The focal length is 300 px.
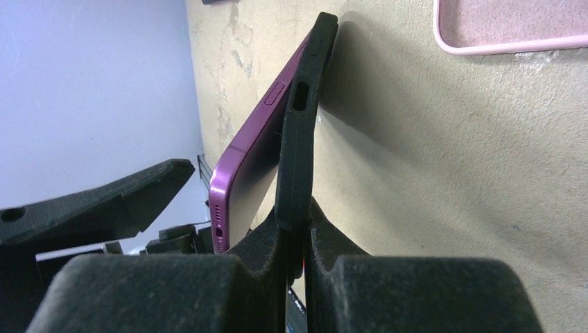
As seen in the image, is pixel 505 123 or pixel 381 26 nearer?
pixel 505 123

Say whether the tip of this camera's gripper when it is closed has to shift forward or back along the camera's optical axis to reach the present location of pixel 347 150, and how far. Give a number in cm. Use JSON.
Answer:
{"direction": "forward", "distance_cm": 6.7}

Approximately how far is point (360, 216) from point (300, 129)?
0.123 meters

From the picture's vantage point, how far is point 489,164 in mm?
129

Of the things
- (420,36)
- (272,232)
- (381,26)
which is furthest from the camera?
(381,26)

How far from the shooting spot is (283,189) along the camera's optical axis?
0.335ft

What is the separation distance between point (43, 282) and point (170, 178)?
0.266 feet

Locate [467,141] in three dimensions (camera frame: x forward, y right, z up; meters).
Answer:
(0.136, 0.076, 0.014)

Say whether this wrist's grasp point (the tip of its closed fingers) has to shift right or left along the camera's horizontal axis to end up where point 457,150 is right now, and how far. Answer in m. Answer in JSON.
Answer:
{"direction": "right", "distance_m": 0.076}

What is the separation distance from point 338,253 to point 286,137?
51 millimetres

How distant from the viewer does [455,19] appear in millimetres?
126

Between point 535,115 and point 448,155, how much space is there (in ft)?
0.132

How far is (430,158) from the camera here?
15.5cm

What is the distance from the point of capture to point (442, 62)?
5.46 inches

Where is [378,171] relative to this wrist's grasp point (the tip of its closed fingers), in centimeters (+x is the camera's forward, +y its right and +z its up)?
(4.2, 5.2, 1.5)

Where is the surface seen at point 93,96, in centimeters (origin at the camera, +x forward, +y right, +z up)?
(58.5, -40.6, 14.8)

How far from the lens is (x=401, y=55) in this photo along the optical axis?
158 millimetres

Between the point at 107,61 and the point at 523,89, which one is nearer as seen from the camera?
the point at 523,89

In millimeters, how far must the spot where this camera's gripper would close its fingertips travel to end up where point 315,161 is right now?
114

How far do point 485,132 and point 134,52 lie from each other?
652 mm

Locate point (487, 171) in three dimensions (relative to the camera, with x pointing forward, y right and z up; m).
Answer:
(0.131, 0.082, 0.000)

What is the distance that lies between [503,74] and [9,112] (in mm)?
736

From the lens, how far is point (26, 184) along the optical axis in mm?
591

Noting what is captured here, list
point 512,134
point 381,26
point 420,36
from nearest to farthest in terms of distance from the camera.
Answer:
1. point 512,134
2. point 420,36
3. point 381,26

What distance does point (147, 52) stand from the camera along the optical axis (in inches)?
23.57

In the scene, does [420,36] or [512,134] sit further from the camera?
[420,36]

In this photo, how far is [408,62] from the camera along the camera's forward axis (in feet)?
0.508
